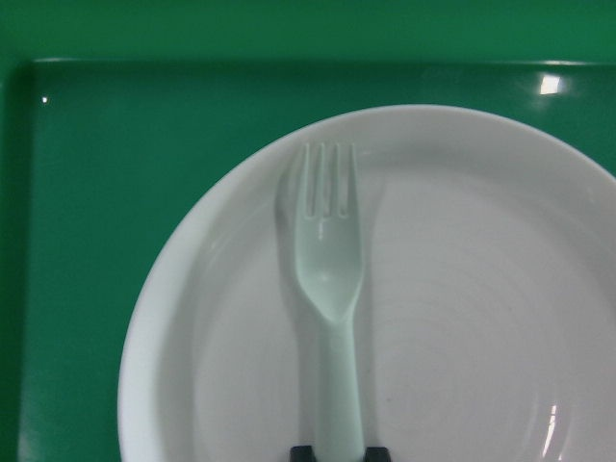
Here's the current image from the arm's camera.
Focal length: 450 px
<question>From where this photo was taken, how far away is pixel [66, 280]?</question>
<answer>approx. 15.9 centimeters</answer>
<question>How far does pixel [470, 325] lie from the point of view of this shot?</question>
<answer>approx. 14.8 centimeters</answer>
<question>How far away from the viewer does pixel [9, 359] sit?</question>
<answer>approx. 15.7 centimeters</answer>
